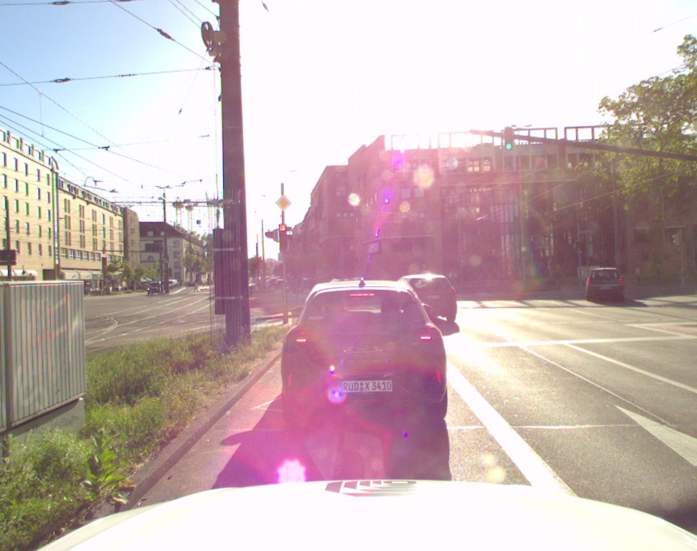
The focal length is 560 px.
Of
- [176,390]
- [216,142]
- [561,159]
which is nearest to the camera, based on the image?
[176,390]

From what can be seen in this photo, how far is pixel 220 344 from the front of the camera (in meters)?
11.0

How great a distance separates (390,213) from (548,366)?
219 feet

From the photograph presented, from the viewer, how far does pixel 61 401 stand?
492cm

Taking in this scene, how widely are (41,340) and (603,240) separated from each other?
75.4 metres

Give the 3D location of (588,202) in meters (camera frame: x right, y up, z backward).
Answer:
(23.45, 6.98, -53.64)

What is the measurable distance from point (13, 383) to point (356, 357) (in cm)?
281

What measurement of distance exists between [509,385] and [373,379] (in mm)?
2607

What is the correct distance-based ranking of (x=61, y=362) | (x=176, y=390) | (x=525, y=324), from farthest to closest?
(x=525, y=324) > (x=176, y=390) > (x=61, y=362)

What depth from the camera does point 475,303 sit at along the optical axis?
26778 millimetres

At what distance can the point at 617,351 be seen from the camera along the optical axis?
1011 centimetres

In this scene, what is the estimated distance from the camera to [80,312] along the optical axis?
17.4 ft

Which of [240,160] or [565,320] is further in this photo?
[565,320]

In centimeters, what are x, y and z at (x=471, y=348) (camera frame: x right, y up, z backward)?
(246, -142, -1098)

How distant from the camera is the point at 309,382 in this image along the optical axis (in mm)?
5348

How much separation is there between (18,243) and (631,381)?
277 feet

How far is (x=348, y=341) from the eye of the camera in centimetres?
542

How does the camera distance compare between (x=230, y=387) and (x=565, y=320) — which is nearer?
(x=230, y=387)

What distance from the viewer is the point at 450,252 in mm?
74102

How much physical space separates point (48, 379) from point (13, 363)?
51 centimetres

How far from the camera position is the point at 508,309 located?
22177mm

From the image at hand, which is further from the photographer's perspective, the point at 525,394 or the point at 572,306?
the point at 572,306

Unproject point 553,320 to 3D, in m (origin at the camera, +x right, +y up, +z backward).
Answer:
(6.21, -1.34, -16.69)
